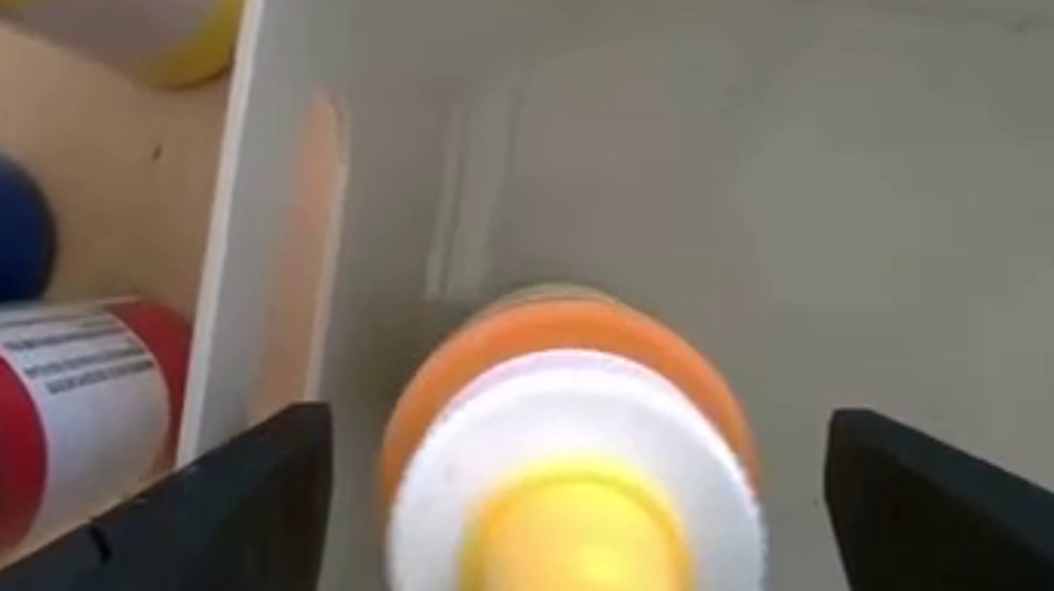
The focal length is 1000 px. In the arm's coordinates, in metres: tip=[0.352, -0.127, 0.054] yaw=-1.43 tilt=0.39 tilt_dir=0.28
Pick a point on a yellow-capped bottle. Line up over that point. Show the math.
Yellow-capped bottle: at (568, 451)
Going straight down, the gripper lands at: (575, 449)
Gap right in the image ≈ -0.001 m
Gap up in the image ≈ 0.004 m
Image right, in the arm's axes = (cos(yaw), sin(yaw)) = (cos(-1.43), sin(-1.43)) = (0.140, -0.990)
Image up, in the arm's axes = (-sin(yaw), cos(yaw)) = (0.990, 0.140)
Move = gap right × image right + gap up × image up = -0.001 × (0.140, -0.990) + 0.004 × (0.990, 0.140) = (0.004, 0.002) m
New position = tip + move = (0.352, -0.127) + (0.004, 0.002) = (0.356, -0.125) m
Length of the move = √(0.004² + 0.002²) = 0.004 m
Lined up before the move (within 0.02 m)? 0.004 < 0.02, so yes
